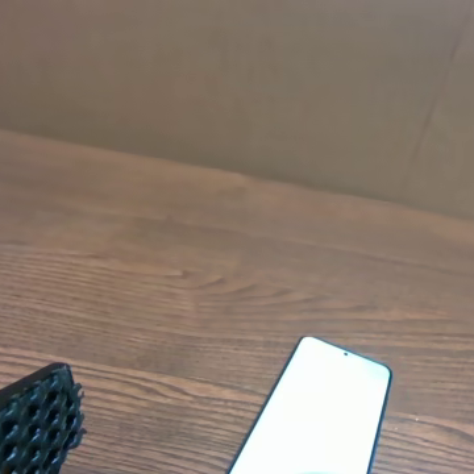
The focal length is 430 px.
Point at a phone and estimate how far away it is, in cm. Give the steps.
Position in the image: (314, 435)
Endpoints: (266, 402), (375, 445)
Apparent span = sqrt((375 - 266)^2 + (445 - 402)^2) = 117 px
Actual span: about 7.4 cm
Depth = focal length * actual span / apparent span = 430 * 7.4 / 117 = 27.2 cm
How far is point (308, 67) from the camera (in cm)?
55.1
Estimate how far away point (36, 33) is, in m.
0.57
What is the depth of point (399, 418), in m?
0.30
